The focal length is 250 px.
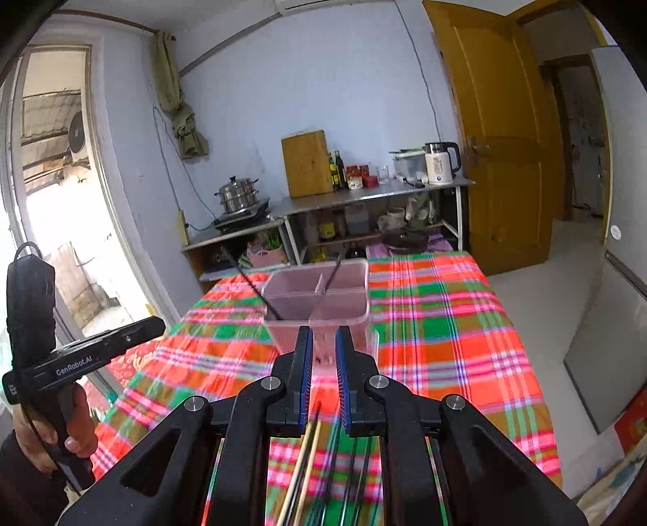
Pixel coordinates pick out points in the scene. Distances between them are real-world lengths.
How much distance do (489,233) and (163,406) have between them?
6.048ft

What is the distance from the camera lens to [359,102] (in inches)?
55.50

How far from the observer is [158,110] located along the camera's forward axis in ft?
3.827

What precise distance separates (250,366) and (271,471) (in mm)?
202

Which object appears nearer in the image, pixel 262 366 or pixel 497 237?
pixel 262 366

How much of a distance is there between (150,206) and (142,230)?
165mm

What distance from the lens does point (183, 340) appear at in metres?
0.512

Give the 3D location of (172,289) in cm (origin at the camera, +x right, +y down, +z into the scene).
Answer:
(-93.8, 11.7, 136.4)

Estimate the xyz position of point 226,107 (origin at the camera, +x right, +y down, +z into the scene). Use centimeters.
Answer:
(-70.8, -122.1, 146.3)

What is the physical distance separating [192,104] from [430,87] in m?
1.777

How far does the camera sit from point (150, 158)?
1176mm

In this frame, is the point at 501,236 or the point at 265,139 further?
the point at 265,139

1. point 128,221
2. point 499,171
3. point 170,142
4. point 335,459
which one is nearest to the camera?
point 335,459

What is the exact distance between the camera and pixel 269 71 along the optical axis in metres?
1.332

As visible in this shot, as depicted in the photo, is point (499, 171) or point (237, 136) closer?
point (499, 171)

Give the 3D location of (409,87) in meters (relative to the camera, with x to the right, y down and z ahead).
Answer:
(0.607, -1.279, 1.302)

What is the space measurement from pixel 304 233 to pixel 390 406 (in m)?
1.659

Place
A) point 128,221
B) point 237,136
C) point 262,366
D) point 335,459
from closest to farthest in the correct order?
point 335,459 < point 262,366 < point 128,221 < point 237,136

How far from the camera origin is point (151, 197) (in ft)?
3.971

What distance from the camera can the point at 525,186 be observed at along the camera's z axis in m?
1.199

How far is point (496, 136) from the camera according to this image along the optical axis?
108.4cm

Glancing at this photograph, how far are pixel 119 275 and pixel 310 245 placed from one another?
1.510m

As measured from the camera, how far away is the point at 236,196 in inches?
57.61
